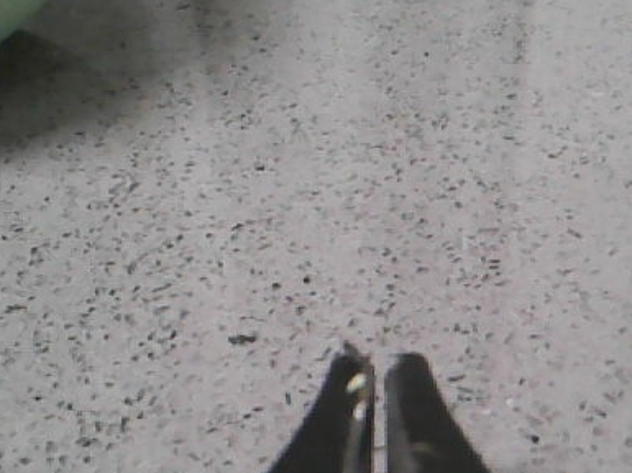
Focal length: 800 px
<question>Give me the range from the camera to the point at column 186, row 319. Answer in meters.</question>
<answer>0.19 meters</answer>
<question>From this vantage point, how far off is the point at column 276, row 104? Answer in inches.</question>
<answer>10 inches</answer>
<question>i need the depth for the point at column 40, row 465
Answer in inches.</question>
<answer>6 inches</answer>
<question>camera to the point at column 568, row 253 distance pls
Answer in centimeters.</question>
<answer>20 centimeters</answer>
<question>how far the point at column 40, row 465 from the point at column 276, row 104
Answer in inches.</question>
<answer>5 inches</answer>
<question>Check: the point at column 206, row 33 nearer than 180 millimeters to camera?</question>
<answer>no</answer>
